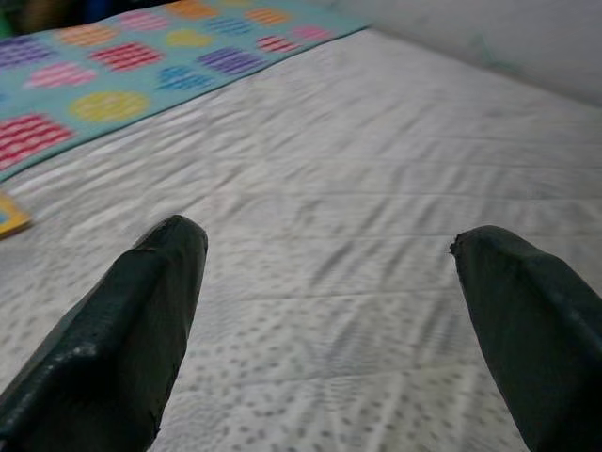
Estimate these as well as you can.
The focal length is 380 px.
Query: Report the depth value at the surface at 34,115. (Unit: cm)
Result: Roughly 65.3 cm.
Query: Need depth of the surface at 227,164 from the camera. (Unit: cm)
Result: Roughly 61.8 cm.
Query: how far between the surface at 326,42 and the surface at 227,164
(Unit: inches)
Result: Roughly 25.5 in.
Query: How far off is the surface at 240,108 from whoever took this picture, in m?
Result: Roughly 0.754 m.
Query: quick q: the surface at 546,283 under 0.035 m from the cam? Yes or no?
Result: No.
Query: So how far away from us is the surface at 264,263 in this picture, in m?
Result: Roughly 0.480 m.
